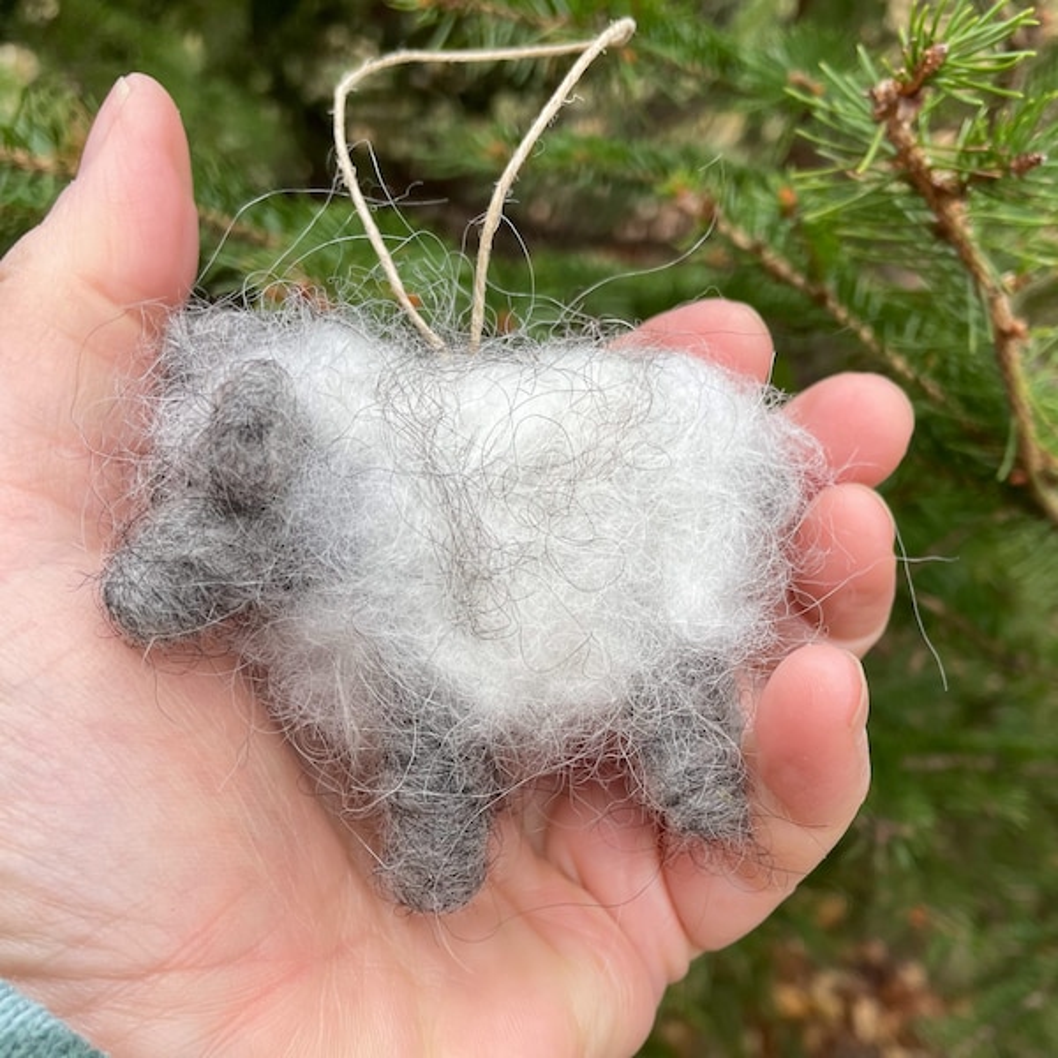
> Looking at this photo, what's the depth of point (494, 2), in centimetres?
Roughly 22.2 centimetres.
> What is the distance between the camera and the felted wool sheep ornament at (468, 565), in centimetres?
Roughly 20.5 centimetres.
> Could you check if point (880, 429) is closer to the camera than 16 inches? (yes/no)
Yes.
